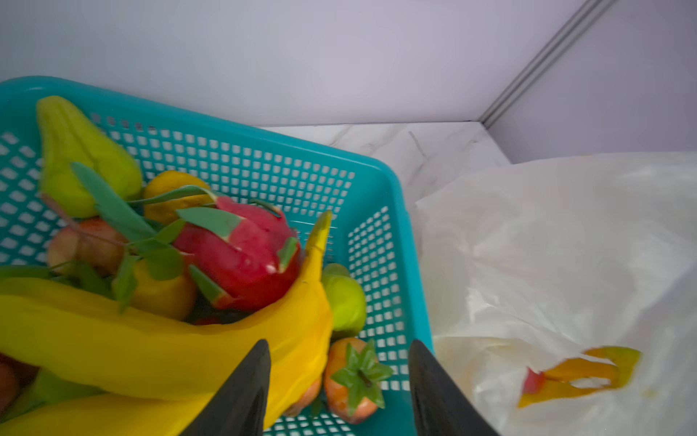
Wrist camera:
After mirroring the image left-to-right, on which side of the gripper, right or left, would the green pear near <75, 151> sit?
Answer: right
If my eyes are on the green calyx near <352, 380> and I'm where the camera is, should I glance right or left to spot the green pear near <75, 151>?
Answer: left
If we want the green calyx near <352, 380> and the pink-red dragon fruit near <241, 256> less likely to touch, which way should the green calyx near <352, 380> be nudged sideways in the picture, left or right?
Answer: right
